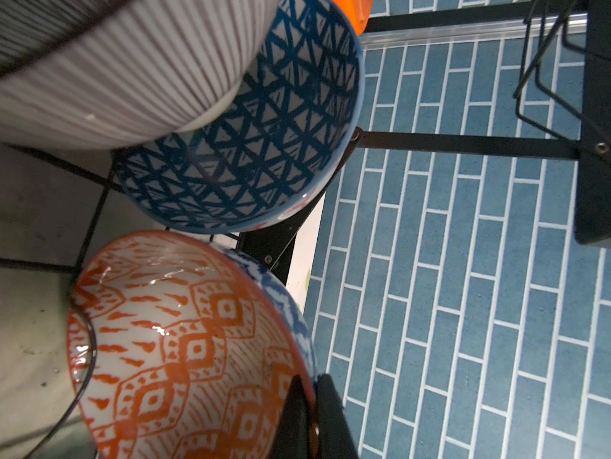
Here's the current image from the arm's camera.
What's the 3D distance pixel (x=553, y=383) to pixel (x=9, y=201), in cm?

58.8

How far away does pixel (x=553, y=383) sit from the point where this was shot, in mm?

363

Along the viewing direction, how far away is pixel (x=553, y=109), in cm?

41.9

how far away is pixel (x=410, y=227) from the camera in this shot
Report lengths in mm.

466

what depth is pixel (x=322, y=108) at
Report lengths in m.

0.140

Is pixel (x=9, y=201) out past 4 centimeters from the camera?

Yes.

